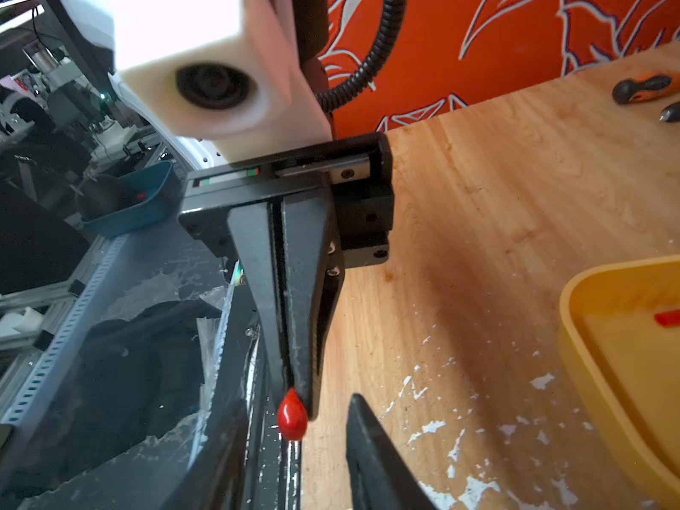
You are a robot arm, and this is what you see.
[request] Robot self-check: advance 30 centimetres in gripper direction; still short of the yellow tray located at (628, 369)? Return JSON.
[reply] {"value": false}
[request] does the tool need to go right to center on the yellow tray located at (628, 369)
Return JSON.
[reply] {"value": true}
